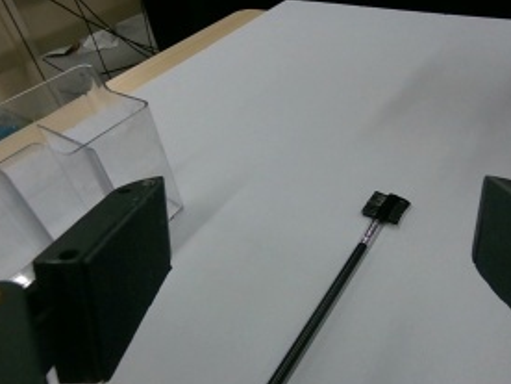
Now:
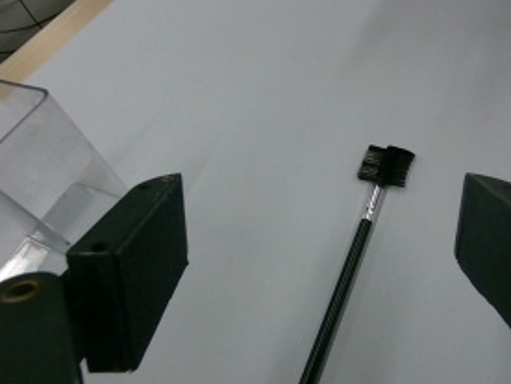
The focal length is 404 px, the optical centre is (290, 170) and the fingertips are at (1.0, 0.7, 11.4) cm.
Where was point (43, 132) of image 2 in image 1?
[136, 131]
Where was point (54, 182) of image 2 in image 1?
[133, 169]
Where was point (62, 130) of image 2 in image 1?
[148, 134]
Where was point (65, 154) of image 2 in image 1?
[147, 152]
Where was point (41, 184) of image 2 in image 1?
[125, 168]
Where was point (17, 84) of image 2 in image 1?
[124, 95]
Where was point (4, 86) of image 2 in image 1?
[113, 95]
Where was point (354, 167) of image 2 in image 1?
[359, 206]
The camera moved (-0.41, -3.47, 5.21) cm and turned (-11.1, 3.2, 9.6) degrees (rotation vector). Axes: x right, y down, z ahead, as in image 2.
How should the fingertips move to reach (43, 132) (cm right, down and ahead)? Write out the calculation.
Match in image 1: (136, 131)
Lens distortion: small
Corrected for the turn = (136, 131) rotated by (11.1, -3.2, -9.6) degrees = (93, 78)
Parallax in y = 78 − 132 = -54 px
Pixels from centre = 78 − 170 = -92 px
Depth = (focal length × move down − pixels from centre × move ahead) / parallax = (404 × (-3.47) − (-92) × 5.21) / (-54) = (-1401.88 − (-479.32)) / (-54) = -922.56 / (-54) = 17.1 cm
Right of the camera = (x − centre x) × depth / focal length = (43 − 290) × 17.1 / 404 = -10.5 cm
Down from the camera = (y − centre y) × depth / focal length = (132 − 170) × 17.1 / 404 = -1.6 cm
From the fingertips = (right, down, depth) − fingertips = (-10.5, -1.6, 17.1) − (1.0, 0.7, 11.4) = (-11.5, -2.3, 5.7) cm
Between the fingers? no
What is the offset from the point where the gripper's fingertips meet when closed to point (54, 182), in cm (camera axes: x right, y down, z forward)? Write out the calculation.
Match in image 1: (133, 169)
Lens distortion: small
Corrected for the turn = (133, 169) rotated by (11.1, -3.2, -9.6) degrees = (100, 119)
Parallax in y = 119 − 182 = -63 px
Pixels from centre = 119 − 170 = -51 px
Depth = (focal length × move down − pixels from centre × move ahead) / parallax = (404 × (-3.47) − (-51) × 5.21) / (-63) = (-1401.88 − (-265.71)) / (-63) = -1136.17 / (-63) = 18.0 cm
Right of the camera = (x − centre x) × depth / focal length = (54 − 290) × 18.0 / 404 = -10.5 cm
Down from the camera = (y − centre y) × depth / focal length = (182 − 170) × 18.0 / 404 = 0.5 cm
From the fingertips = (right, down, depth) − fingertips = (-10.5, 0.5, 18.0) − (1.0, 0.7, 11.4) = (-11.5, -0.2, 6.6) cm
Between the fingers? no
